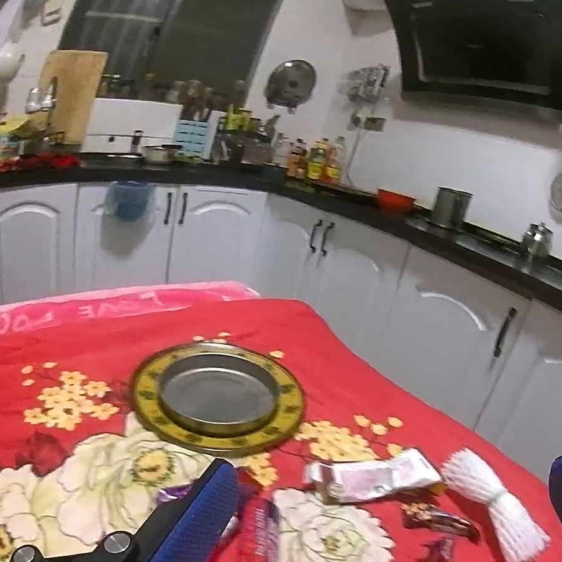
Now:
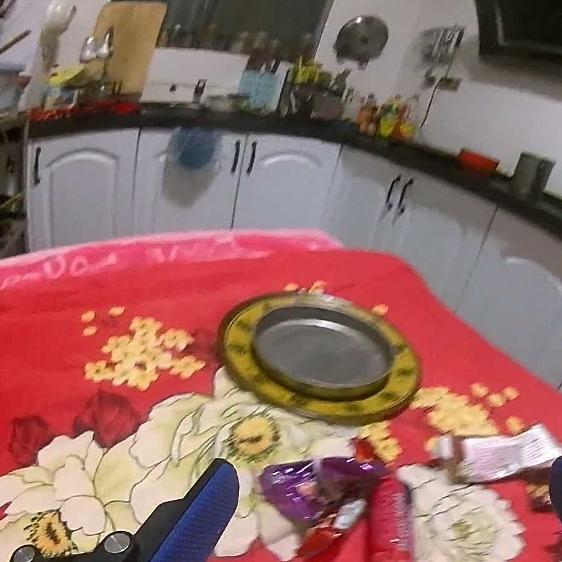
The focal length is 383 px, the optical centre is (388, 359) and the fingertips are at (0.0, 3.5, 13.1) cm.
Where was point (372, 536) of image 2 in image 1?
[239, 544]
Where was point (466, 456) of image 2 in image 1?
[335, 479]
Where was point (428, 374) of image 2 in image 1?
[312, 410]
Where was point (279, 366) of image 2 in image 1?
[178, 409]
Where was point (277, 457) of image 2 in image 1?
[170, 483]
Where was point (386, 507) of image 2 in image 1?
[250, 520]
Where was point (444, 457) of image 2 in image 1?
[316, 481]
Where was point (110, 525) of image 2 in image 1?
[42, 534]
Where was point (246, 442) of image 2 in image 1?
[146, 471]
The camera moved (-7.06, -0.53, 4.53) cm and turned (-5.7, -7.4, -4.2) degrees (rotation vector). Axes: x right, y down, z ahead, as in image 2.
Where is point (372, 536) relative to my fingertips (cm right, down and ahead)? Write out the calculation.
In image 1: (239, 544)
Lens distortion: too large to triangulate
Depth by eye ~ 20.4 cm
Right of the camera ~ -0.9 cm
Down from the camera ~ 10.2 cm
Offset = (right, down, depth) - fingertips = (-0.9, 10.2, 20.4) - (0.0, 3.5, 13.1) = (-0.9, 6.7, 7.3) cm
Is that point where the fingertips would close? no
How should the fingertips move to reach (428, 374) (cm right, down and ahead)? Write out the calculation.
In image 1: (312, 410)
Lens distortion: small
Without the rotation = (312, 410) rotated by (5.7, 7.4, 4.2) degrees = (361, 367)
Disparity in x = 361 - 428 = -67 px
Pixels from centre = 361 - 388 = -27 px
Depth = (focal length * move right - pixels from centre * move ahead) / disparity = (383 * (-7.06) - (-27) * 4.53) / (-67) = (-2703.98 - (-122.31)) / (-67) = -2581.67 / (-67) = 38.5 cm
Right of the camera = (x - centre x) * depth / focal length = (428 - 388) * 38.5 / 383 = 4.0 cm
Down from the camera = (y - centre y) * depth / focal length = (374 - 359) * 38.5 / 383 = 1.5 cm
Offset = (right, down, depth) - fingertips = (4.0, 1.5, 38.5) - (0.0, 3.5, 13.1) = (4.0, -2.0, 25.4) cm
Is that point where the fingertips would close? no
